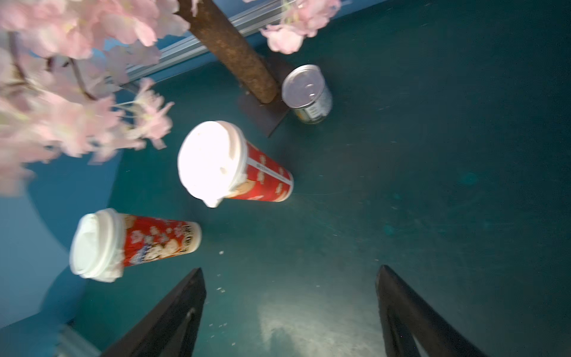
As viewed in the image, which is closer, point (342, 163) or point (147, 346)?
point (147, 346)

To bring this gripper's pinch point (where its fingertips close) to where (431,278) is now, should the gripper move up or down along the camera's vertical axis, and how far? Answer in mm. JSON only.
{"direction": "down", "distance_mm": 75}

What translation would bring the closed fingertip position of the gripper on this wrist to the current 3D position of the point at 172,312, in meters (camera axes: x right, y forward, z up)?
(-0.041, -0.022, 0.003)

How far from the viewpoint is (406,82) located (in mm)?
326

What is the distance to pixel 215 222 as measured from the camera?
1.422ft

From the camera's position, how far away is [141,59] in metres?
0.219

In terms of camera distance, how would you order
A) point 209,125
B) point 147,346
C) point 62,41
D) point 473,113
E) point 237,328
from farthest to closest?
1. point 237,328
2. point 473,113
3. point 209,125
4. point 62,41
5. point 147,346

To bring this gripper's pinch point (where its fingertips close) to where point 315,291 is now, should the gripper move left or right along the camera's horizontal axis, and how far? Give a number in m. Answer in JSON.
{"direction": "right", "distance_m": 0.048}

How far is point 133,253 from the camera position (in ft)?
1.022

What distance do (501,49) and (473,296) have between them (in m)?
0.311

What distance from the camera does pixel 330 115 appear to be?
1.221ft

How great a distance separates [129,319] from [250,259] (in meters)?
0.373

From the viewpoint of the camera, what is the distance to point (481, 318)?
226 mm

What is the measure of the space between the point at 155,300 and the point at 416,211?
558mm

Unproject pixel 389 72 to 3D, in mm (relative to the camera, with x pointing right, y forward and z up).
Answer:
(181, 343, 160)

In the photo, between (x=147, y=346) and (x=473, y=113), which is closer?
(x=147, y=346)

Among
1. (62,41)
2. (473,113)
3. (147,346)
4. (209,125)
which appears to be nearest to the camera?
(147,346)

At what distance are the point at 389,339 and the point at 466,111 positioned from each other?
12.68 inches

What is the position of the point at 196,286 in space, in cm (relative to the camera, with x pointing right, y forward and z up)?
(-4.0, 9.0, -4.8)

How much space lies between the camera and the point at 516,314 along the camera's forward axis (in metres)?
0.216

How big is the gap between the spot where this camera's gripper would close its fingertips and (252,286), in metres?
0.305

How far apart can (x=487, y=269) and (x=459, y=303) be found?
49 millimetres

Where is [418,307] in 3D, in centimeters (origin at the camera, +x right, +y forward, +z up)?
(4.7, 7.0, -4.4)

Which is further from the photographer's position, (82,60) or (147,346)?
(82,60)

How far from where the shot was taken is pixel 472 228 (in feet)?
0.815

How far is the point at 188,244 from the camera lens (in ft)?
1.319

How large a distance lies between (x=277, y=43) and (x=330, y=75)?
216 millimetres
